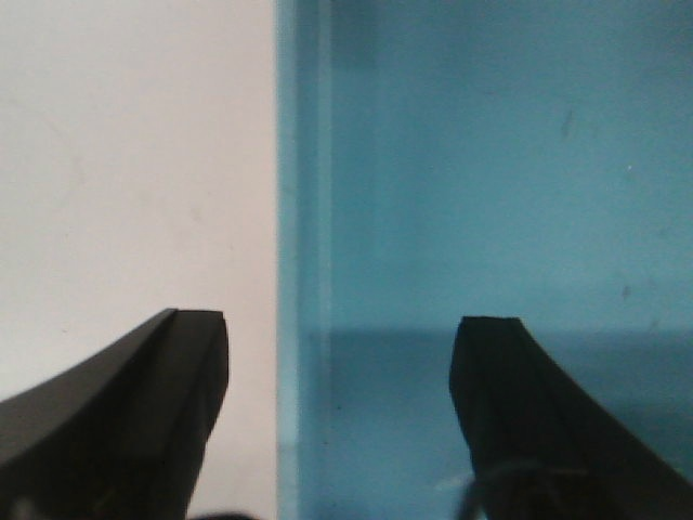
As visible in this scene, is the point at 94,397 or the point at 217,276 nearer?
the point at 94,397

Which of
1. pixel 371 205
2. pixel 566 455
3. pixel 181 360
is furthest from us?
pixel 371 205

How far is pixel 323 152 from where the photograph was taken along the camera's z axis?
0.668 ft

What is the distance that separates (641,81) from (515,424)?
0.182 m

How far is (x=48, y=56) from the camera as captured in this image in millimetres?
215

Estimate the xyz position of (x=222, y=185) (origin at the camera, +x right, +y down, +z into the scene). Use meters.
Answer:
(-0.047, -0.021, 0.223)

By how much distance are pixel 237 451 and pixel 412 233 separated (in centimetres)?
12.3

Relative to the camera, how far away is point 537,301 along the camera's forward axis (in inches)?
8.54

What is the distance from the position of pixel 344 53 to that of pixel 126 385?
0.146m

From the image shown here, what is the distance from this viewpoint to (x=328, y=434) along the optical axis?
0.735ft

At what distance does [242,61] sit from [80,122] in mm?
71

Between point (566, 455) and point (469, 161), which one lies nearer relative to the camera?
point (566, 455)

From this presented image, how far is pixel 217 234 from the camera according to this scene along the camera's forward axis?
225 millimetres

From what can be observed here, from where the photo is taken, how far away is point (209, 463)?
0.786 ft

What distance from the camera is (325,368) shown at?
0.216 metres

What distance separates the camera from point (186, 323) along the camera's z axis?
0.110 meters

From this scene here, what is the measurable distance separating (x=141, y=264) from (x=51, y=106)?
0.241ft

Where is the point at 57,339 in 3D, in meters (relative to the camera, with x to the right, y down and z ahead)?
(-0.119, 0.045, 0.232)

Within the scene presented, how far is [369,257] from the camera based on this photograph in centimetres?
21.1

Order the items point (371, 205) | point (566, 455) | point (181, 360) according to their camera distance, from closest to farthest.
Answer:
point (566, 455), point (181, 360), point (371, 205)

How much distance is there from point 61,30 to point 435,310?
0.185 m

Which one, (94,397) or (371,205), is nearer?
(94,397)

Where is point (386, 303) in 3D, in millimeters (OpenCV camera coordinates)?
(20, 27, 213)
